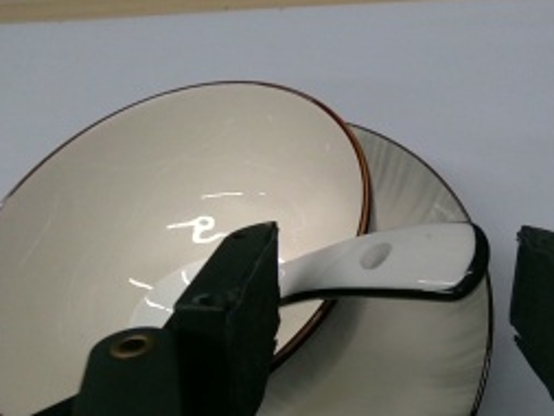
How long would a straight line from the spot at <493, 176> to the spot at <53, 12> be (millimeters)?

456

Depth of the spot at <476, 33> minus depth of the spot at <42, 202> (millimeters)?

97

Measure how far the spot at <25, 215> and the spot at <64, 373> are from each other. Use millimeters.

50

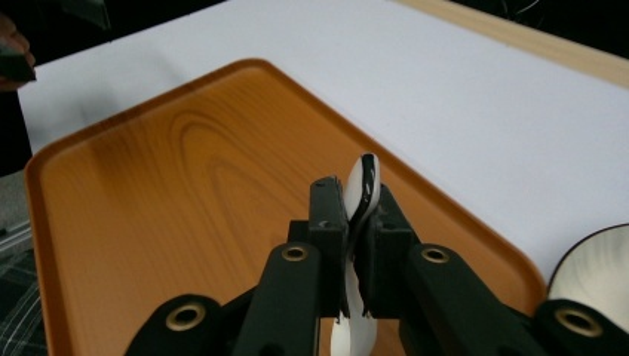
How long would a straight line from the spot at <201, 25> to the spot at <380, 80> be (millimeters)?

315

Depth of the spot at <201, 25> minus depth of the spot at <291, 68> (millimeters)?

106

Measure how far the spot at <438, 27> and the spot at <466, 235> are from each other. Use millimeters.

317

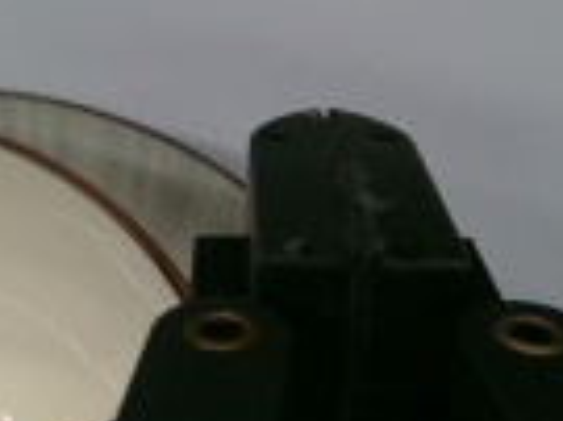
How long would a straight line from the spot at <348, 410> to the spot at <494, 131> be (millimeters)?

134

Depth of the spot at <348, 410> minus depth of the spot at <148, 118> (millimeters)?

-120

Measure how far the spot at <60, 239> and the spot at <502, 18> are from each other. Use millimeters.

136

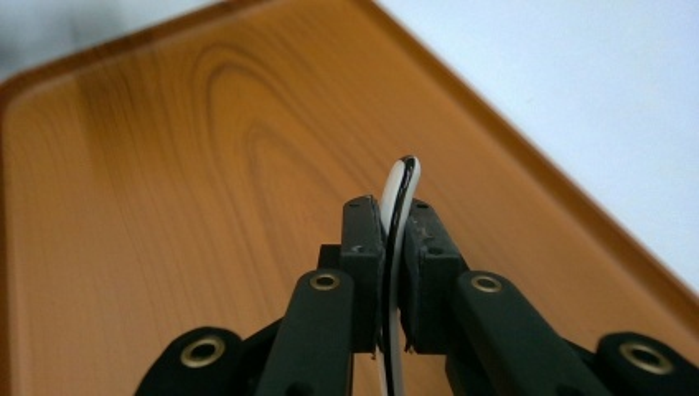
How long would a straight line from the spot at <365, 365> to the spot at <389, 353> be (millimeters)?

61

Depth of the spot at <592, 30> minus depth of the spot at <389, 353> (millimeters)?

164

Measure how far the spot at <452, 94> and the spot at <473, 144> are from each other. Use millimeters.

37

